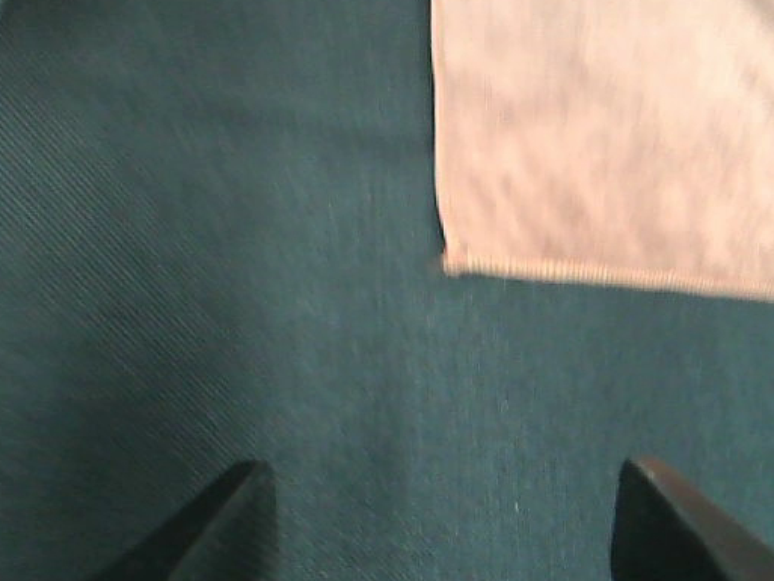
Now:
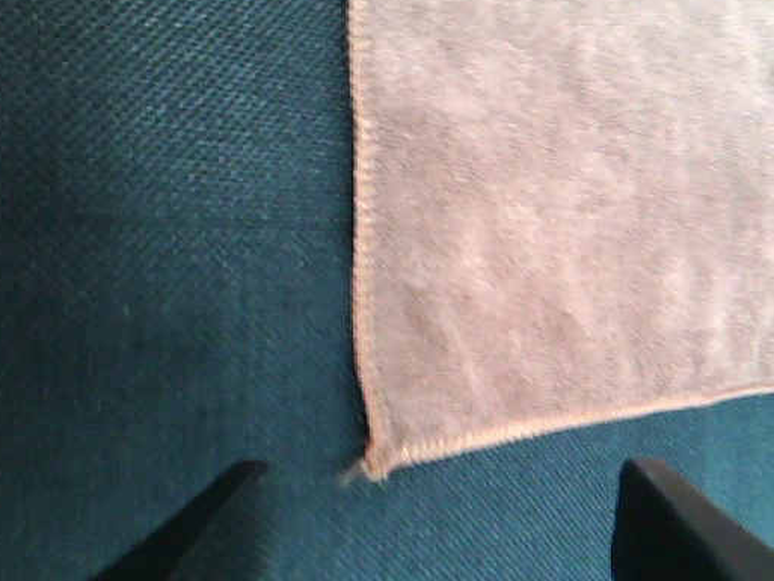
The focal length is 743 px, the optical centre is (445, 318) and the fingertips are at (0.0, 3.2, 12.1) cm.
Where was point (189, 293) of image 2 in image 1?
[333, 164]
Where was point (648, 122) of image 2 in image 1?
[639, 99]
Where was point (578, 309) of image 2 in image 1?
[592, 203]
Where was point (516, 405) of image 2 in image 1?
[548, 251]
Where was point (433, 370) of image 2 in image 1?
[488, 218]
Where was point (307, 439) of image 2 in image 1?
[409, 243]
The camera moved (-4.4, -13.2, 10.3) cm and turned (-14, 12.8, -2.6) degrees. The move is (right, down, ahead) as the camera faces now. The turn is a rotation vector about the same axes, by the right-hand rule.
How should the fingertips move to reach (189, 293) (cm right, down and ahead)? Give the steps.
Match in image 1: (333, 164)
Lens distortion: small
Corrected for the turn = (333, 164) rotated by (14, -12.8, 2.6) degrees = (147, -68)
Parallax in y = -68 - 293 = -361 px
Pixels from centre = -68 - 318 = -386 px
Depth = (focal length * move down - pixels from centre * move ahead) / parallax = (743 * (-13.2) - (-386) * 10.3) / (-361) = (-9807.6 - (-3975.8)) / (-361) = -5831.8 / (-361) = 16.2 cm
Right of the camera = (x - centre x) * depth / focal length = (189 - 445) * 16.2 / 743 = -5.6 cm
Down from the camera = (y - centre y) * depth / focal length = (293 - 318) * 16.2 / 743 = -0.5 cm
Offset = (right, down, depth) - fingertips = (-5.6, -0.5, 16.2) - (0.0, 3.2, 12.1) = (-5.6, -3.7, 4.1) cm
Between the fingers? no
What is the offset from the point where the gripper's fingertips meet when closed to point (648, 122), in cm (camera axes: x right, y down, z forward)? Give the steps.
Match in image 1: (639, 99)
Lens distortion: small
Corrected for the turn = (639, 99) rotated by (14, -12.8, 2.6) degrees = (494, -100)
Parallax in y = -100 - 122 = -222 px
Pixels from centre = -100 - 318 = -418 px
Depth = (focal length * move down - pixels from centre * move ahead) / parallax = (743 * (-13.2) - (-418) * 10.3) / (-222) = (-9807.6 - (-4305.4)) / (-222) = -5502.2 / (-222) = 24.8 cm
Right of the camera = (x - centre x) * depth / focal length = (648 - 445) * 24.8 / 743 = 6.8 cm
Down from the camera = (y - centre y) * depth / focal length = (122 - 318) * 24.8 / 743 = -6.5 cm
Offset = (right, down, depth) - fingertips = (6.8, -6.5, 24.8) - (0.0, 3.2, 12.1) = (6.8, -9.7, 12.7) cm
Between the fingers? no
